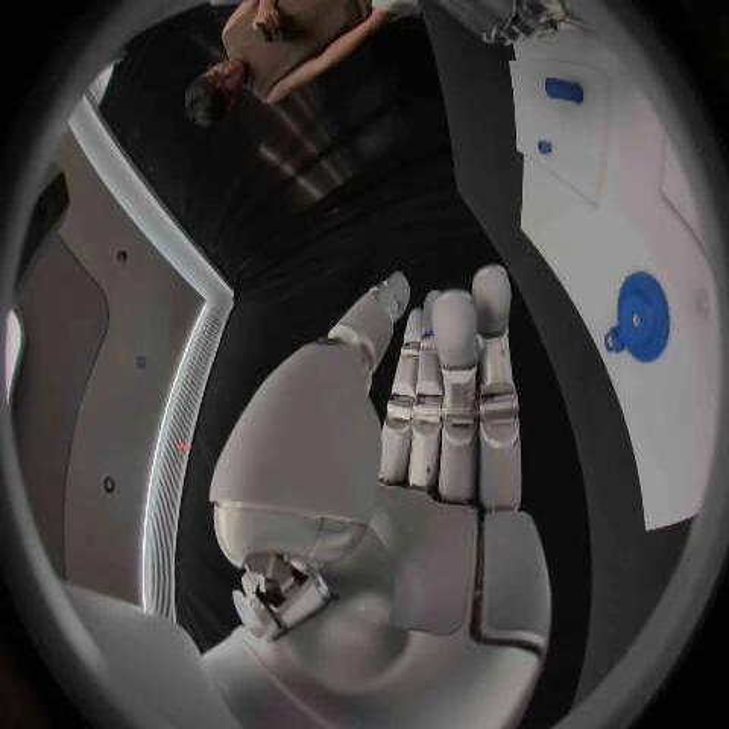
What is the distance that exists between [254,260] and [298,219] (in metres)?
0.523

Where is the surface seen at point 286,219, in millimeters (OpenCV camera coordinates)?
(-521, -758, 1143)

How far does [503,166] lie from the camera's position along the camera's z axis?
0.269 meters

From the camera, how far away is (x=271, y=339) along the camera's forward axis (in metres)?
1.058

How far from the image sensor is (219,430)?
104.0cm

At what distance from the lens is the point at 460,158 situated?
1.561ft

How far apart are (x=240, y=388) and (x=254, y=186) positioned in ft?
3.194

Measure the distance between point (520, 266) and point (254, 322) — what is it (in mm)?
1360

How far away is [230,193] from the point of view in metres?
0.954

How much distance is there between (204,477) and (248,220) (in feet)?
4.489

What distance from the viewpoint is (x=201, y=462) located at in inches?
40.52

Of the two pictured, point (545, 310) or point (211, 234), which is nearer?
point (545, 310)

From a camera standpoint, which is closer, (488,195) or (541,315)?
(541,315)

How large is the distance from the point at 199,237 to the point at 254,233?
0.536 meters

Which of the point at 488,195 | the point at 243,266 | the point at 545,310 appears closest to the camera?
the point at 545,310

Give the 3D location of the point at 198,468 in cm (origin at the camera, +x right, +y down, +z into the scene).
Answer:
(-111.5, 54.2, 102.4)

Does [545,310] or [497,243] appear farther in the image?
[497,243]

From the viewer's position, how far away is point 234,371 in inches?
45.01

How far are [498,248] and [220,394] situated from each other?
5.014 feet

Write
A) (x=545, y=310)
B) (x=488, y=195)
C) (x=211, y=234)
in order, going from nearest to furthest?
(x=545, y=310)
(x=488, y=195)
(x=211, y=234)

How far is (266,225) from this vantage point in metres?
1.166

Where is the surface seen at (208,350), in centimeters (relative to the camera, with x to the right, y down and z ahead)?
(-124.4, -10.1, 133.8)

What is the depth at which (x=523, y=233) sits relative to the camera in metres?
0.289
